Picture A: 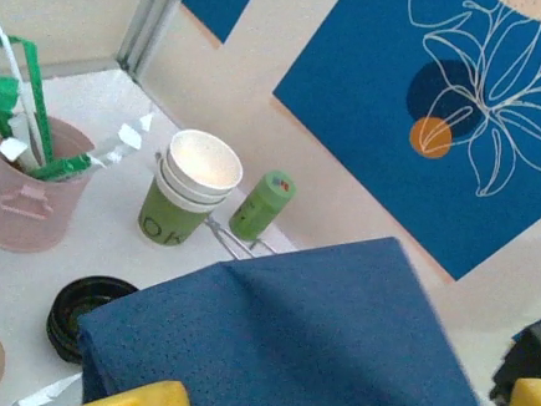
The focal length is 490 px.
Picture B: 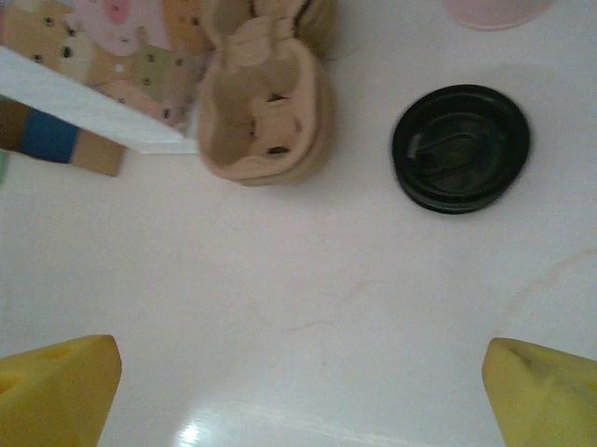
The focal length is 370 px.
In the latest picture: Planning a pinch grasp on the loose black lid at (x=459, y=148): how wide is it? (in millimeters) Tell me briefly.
The loose black lid at (x=459, y=148): about 93 millimetres.
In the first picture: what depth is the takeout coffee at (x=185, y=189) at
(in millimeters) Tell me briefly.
Around 535 millimetres.
